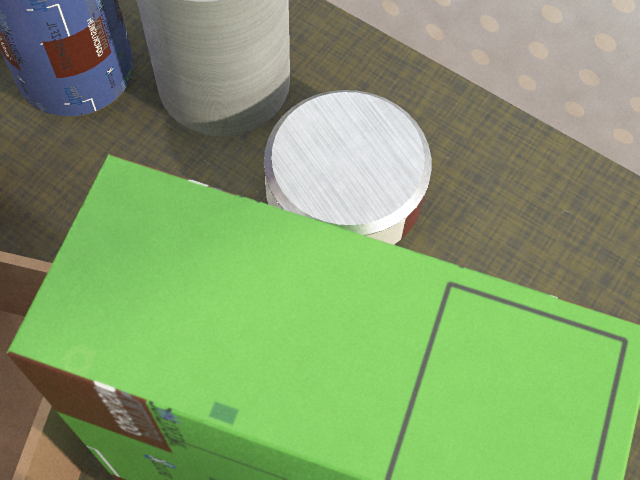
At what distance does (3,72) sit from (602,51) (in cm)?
43.6

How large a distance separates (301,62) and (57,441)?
25.7cm

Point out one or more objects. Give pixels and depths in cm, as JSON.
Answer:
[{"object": "can", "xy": [349, 164], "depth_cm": 48.6}]

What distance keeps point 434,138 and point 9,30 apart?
22.7 cm

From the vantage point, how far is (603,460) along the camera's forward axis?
24.5 centimetres

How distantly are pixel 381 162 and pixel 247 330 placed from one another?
24.2cm

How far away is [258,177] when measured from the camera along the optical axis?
0.522 meters

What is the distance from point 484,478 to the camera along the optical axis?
0.795 ft

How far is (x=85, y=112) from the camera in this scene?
0.530 metres

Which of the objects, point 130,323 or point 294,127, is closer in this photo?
point 130,323

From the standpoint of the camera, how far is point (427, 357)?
0.255 m

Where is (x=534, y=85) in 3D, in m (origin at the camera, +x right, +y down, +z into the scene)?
(0.180, -0.129, 0.813)

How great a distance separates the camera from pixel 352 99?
50.2cm

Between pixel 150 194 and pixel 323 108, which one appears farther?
pixel 323 108

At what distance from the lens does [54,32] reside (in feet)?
1.527

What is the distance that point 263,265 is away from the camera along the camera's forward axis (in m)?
0.266

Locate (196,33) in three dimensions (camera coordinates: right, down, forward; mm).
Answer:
(-57, -96, 450)

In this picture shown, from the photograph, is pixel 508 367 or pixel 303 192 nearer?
pixel 508 367
